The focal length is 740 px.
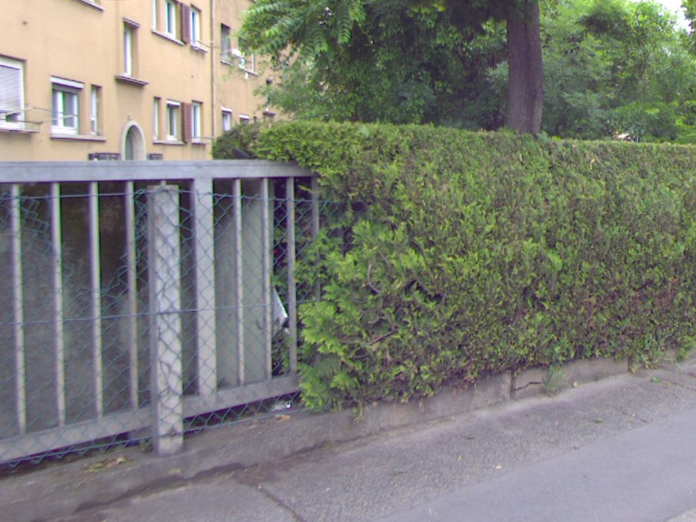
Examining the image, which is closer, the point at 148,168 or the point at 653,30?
the point at 148,168

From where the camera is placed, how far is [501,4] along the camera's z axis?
4.39m

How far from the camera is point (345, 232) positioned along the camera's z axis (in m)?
3.91

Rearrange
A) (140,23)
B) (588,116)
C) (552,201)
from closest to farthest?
(552,201) < (588,116) < (140,23)

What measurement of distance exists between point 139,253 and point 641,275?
3.26 m

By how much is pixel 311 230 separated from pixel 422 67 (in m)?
9.36

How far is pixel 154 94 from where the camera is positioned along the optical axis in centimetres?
2127

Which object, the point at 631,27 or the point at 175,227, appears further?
the point at 631,27

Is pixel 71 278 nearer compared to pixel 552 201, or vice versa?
pixel 71 278

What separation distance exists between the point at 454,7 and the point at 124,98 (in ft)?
53.1

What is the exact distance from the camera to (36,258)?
10.7ft

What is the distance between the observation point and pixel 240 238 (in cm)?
367

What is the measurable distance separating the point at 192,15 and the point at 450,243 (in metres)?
23.2

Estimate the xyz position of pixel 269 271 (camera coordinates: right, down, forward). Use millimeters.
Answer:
(-372, 43, 3800)

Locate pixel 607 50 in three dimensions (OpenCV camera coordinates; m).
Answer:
(4.12, -3.22, 11.12)

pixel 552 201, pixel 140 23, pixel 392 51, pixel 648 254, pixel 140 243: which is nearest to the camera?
pixel 140 243

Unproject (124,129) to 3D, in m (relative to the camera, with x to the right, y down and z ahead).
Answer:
(-5.42, -3.16, 19.24)

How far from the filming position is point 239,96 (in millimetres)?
29217

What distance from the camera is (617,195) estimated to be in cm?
467

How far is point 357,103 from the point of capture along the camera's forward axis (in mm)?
12985

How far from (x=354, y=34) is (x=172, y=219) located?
401 inches

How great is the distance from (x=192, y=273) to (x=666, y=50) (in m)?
10.9

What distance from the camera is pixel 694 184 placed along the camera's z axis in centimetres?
514
